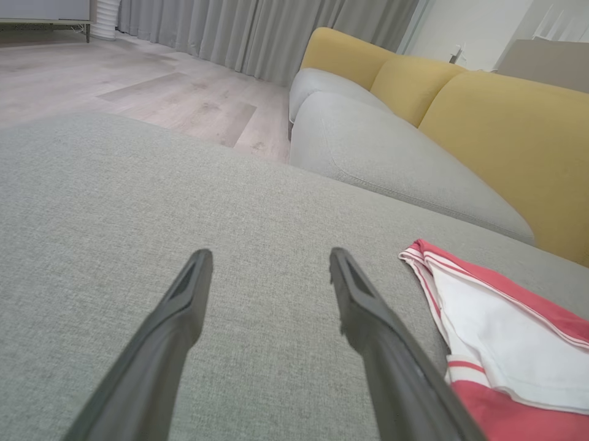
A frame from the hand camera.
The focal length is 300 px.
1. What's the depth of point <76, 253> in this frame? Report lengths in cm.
18.3
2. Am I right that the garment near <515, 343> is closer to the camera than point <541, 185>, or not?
Yes
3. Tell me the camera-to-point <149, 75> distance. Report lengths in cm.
206.9
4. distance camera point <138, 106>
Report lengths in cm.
148.2
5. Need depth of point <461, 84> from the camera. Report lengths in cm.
138.3
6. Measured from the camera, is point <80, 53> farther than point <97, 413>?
Yes
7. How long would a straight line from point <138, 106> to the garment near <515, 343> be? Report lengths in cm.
171.8
